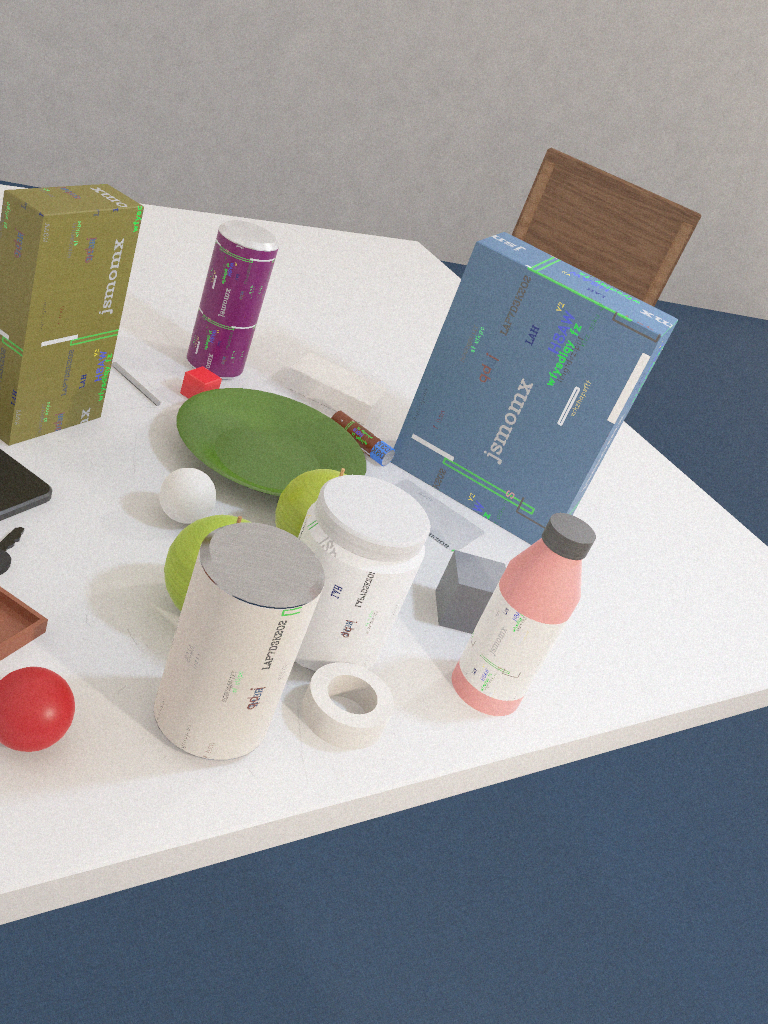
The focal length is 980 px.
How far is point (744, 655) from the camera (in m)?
0.813
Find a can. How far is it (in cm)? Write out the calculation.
Pixel: (236, 639)
Opposite edges: (204, 758), (273, 527)
Size in the image = sqrt((273 - 204)^2 + (758 - 527)^2) = 241 px
Physical size ≈ 13.2 cm
Depth = focal length * physical size / size in the image = 980 * 13.2 / 241 = 53.7 cm
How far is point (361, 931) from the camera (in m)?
1.488
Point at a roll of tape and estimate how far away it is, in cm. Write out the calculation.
Pixel: (339, 721)
Opposite edges: (308, 688), (386, 724)
Size in the image = sqrt((386 - 308)^2 + (724 - 688)^2) = 86 px
Physical size ≈ 5.1 cm
Depth = focal length * physical size / size in the image = 980 * 5.1 / 86 = 58.1 cm
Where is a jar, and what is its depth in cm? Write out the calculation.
Pixel: (360, 567)
Opposite edges: (315, 671), (384, 481)
Size in the image = sqrt((384 - 315)^2 + (671 - 481)^2) = 202 px
Physical size ≈ 12.7 cm
Depth = focal length * physical size / size in the image = 980 * 12.7 / 202 = 61.6 cm
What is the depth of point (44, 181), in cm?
341.6
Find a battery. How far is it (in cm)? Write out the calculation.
Pixel: (366, 439)
Opposite edges: (333, 416), (391, 459)
Size in the image = sqrt((391 - 333)^2 + (459 - 416)^2) = 72 px
Physical size ≈ 6.7 cm
Depth = focal length * physical size / size in the image = 980 * 6.7 / 72 = 91.2 cm
